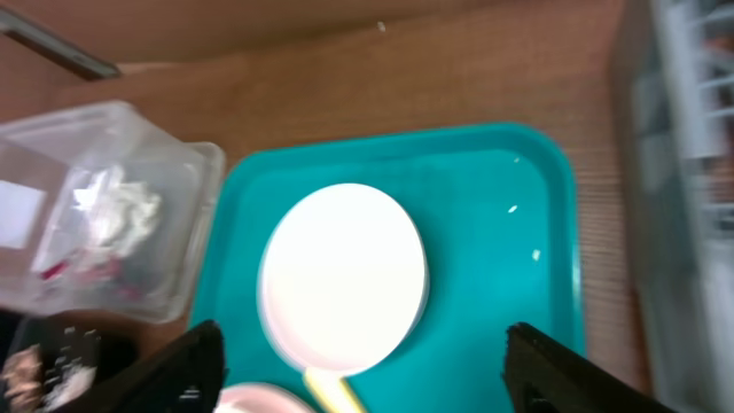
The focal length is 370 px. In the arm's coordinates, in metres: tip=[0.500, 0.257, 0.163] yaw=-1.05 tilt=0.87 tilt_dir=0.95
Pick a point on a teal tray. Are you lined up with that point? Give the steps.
Teal tray: at (477, 178)
Going straight down, the gripper lands at: (478, 340)
Offset right in the picture ≈ 0.009 m
Offset up in the picture ≈ 0.109 m
Picture right, in the arm's axes = (cos(yaw), sin(yaw)) = (cos(-1.05), sin(-1.05)) = (0.498, -0.867)
Picture up, in the arm's axes = (-sin(yaw), cos(yaw)) = (0.867, 0.498)
Move = offset right × picture right + offset up × picture up = 0.009 × (0.498, -0.867) + 0.109 × (0.867, 0.498) = (0.099, 0.046) m
Target = tip + move = (0.500, 0.257) + (0.099, 0.046) = (0.599, 0.303) m
Distance to move = √(0.099² + 0.046²) = 0.109 m
Lined up (within 0.02 m)? 0.109 ≥ 0.02, so no
